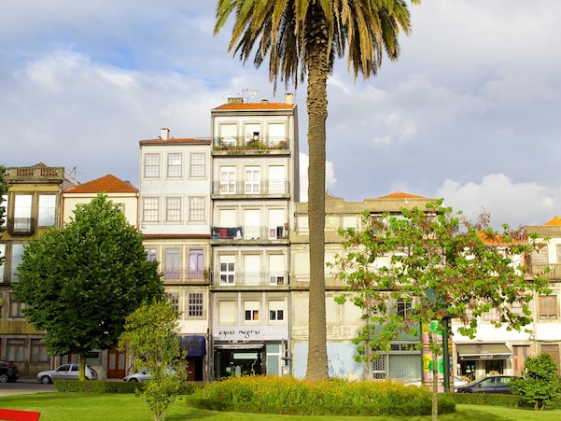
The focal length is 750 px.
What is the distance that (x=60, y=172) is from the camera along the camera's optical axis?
58669 mm

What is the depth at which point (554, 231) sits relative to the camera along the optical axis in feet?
182

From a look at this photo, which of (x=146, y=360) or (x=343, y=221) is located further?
(x=343, y=221)

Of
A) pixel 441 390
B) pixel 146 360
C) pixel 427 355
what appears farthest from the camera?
pixel 427 355

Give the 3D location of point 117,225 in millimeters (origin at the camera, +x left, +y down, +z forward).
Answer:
(9404, 871, 43927)

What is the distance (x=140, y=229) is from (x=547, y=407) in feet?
114

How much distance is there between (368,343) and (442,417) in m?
8.89

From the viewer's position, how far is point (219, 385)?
25.5 metres

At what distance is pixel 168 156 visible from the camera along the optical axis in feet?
189

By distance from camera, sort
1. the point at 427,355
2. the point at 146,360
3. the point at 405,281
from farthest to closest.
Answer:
1. the point at 427,355
2. the point at 146,360
3. the point at 405,281

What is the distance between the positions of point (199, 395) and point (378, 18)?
14.7m

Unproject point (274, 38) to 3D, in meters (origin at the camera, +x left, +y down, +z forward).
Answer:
(0.19, -6.27, 27.83)

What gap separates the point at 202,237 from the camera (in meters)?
56.0

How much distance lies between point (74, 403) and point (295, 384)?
859cm

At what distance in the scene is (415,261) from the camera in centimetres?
1576

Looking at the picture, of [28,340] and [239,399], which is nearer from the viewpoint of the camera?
[239,399]

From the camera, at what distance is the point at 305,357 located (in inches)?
2113

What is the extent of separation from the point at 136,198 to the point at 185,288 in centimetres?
799

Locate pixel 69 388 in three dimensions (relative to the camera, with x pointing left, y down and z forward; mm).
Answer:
(10259, 8685, 36924)

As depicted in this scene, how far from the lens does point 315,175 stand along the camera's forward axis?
2699 centimetres

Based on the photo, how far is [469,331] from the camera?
1555cm

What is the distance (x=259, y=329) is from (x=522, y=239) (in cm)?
3773
